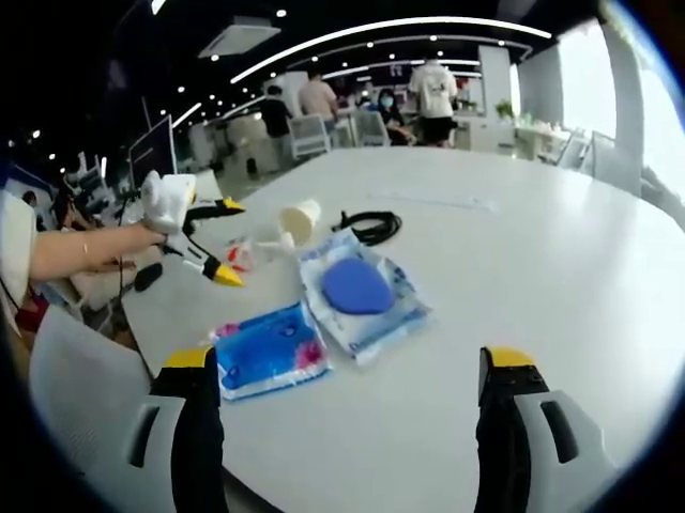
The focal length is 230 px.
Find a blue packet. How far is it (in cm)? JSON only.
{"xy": [272, 352], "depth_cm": 22.1}
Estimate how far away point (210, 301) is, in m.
0.315
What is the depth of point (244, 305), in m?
0.301
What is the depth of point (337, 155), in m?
0.994
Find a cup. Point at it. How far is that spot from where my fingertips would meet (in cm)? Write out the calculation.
Where the fingertips would meet: pixel (366, 344), depth: about 12.8 cm
Cup: pixel (298, 219), depth: about 39.1 cm
Ahead = object depth - fingertip depth = 39.1 - 12.8 = 26.3 cm
Right of the fingertips: about -9.8 cm
Down from the fingertips: about -11.3 cm
Straight-line distance = sqrt(ahead^2 + right^2 + down^2) = sqrt(26.3^2 + (-9.8)^2 + (-11.3)^2) = 30.3 cm
